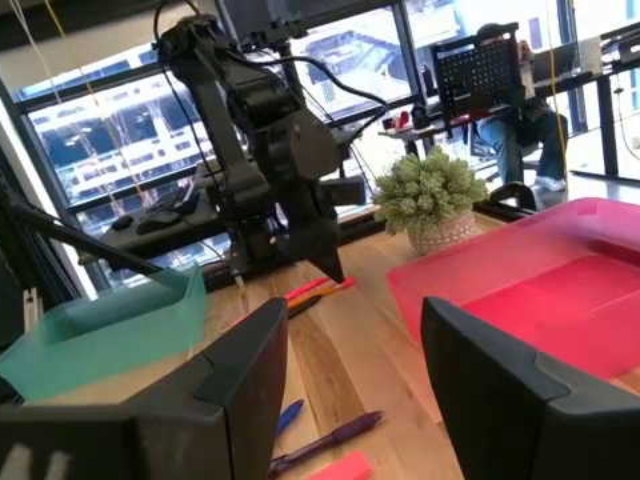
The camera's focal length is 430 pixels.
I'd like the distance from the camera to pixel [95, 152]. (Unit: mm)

3373mm

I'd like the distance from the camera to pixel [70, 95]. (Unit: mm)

3228mm

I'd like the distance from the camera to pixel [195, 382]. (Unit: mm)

64mm

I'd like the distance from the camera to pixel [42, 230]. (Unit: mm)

665mm

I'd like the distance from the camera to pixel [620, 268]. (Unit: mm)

448mm

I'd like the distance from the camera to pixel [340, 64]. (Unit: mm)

3448mm

